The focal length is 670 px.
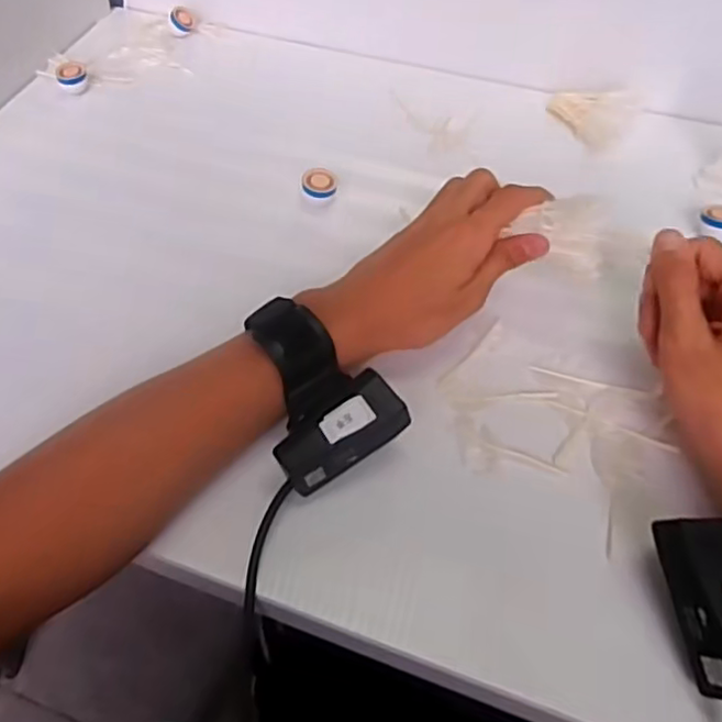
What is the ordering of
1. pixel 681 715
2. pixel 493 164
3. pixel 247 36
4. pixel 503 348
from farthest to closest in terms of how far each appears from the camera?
pixel 247 36, pixel 493 164, pixel 503 348, pixel 681 715

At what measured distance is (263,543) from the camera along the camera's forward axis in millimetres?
362

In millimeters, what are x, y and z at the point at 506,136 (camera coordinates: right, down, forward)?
(125, -198, 572)

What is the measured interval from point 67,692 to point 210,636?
0.679 feet

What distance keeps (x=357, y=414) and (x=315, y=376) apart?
31 mm

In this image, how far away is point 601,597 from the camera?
0.375m

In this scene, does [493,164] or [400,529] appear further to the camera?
[493,164]

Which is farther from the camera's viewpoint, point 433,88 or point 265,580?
point 433,88

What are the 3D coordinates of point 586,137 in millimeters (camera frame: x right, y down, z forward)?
(192, -196, 575)

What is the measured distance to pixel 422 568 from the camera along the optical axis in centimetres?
37.9

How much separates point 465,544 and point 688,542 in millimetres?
101

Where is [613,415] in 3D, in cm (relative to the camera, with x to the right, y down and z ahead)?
(14.4, 2.4, 42.9)

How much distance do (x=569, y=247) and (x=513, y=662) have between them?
23.7 centimetres

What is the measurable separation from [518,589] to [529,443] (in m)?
0.077

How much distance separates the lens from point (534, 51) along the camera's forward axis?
2.275 ft

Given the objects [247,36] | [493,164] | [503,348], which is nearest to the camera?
[503,348]

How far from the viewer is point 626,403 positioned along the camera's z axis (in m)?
0.434

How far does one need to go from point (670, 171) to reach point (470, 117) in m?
0.166

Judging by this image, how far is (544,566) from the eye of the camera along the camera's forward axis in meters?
0.381

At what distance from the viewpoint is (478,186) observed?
16.87 inches

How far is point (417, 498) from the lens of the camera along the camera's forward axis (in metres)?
0.391

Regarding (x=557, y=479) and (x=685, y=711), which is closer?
(x=685, y=711)

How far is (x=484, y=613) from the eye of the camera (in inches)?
14.67
